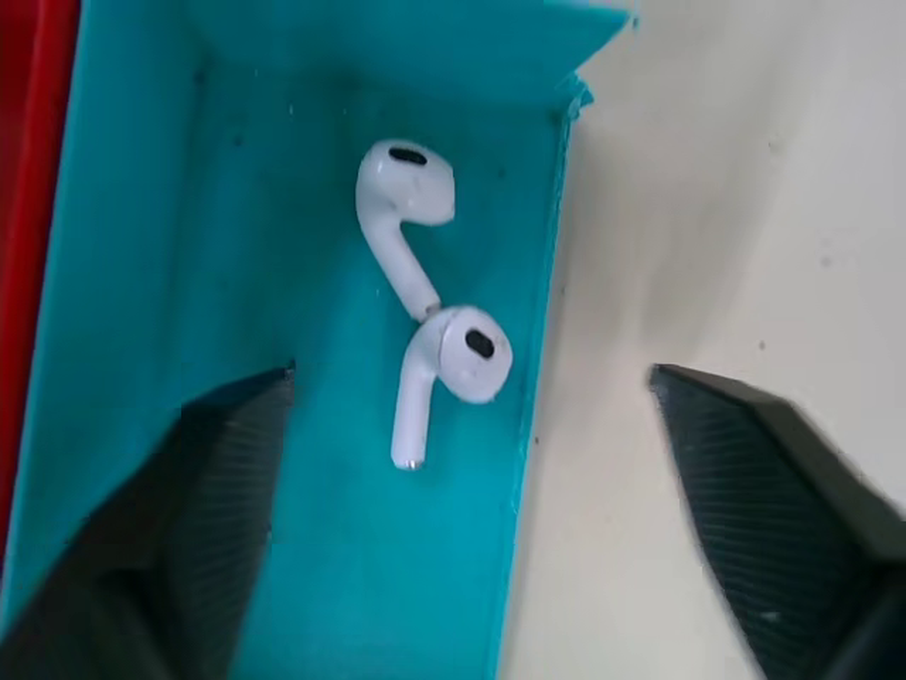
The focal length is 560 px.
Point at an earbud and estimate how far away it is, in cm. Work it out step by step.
Position in the image: (404, 184)
Endpoints: (405, 142), (405, 308)
Span in the image = 308 - 142 = 166 px
Real span ≈ 3.1 cm
Distance from the camera = focal length · real span / span in the image = 560 · 3.1 / 166 = 10.5 cm
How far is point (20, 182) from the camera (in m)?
0.079
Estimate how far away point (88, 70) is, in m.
0.081
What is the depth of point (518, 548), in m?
0.126
